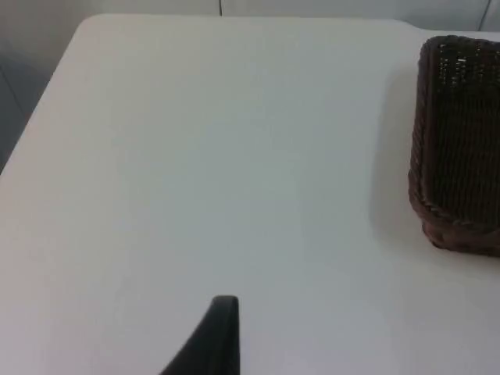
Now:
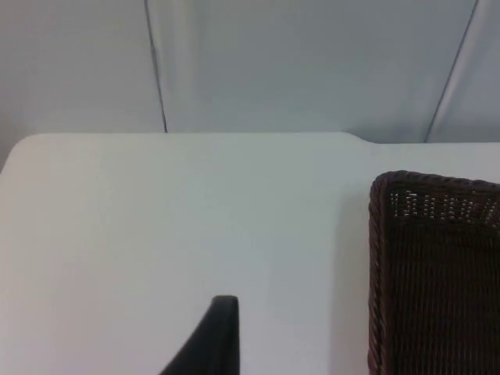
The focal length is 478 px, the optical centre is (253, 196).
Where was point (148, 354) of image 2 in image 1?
[203, 182]
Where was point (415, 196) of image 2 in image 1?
[464, 62]
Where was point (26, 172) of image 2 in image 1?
[93, 42]
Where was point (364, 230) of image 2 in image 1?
[411, 99]
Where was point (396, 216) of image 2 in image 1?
[444, 83]
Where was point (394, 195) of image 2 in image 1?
[444, 60]
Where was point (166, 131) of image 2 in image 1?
[221, 14]
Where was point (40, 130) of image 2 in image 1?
[104, 10]
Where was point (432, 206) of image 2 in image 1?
[481, 73]
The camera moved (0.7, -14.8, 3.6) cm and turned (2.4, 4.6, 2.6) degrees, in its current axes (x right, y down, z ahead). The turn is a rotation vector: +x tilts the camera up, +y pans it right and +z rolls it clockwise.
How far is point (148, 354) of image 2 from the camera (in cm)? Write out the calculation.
Same point in image 1: (203, 182)
Lens distortion: small
Without the rotation = (203, 182) rotated by (-2.4, -4.6, -2.6) degrees = (164, 205)
Parallax in y = 205 - 354 = -149 px
Pixels from centre = 205 - 196 = 9 px
Depth = (focal length × move down - pixels from centre × move ahead) / parallax = (478 × (-14.8) - 9 × 3.6) / (-149) = (-7074.4 - 32.4) / (-149) = -7106.8 / (-149) = 47.7 cm
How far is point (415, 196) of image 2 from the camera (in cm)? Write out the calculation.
Same point in image 1: (464, 62)
Lens distortion: small
Without the rotation = (464, 62) rotated by (-2.4, -4.6, -2.6) degrees = (412, 79)
Parallax in y = 79 - 196 = -117 px
Pixels from centre = 79 - 196 = -117 px
Depth = (focal length × move down - pixels from centre × move ahead) / parallax = (478 × (-14.8) - (-117) × 3.6) / (-117) = (-7074.4 - (-421.2)) / (-117) = -6653.2 / (-117) = 56.9 cm
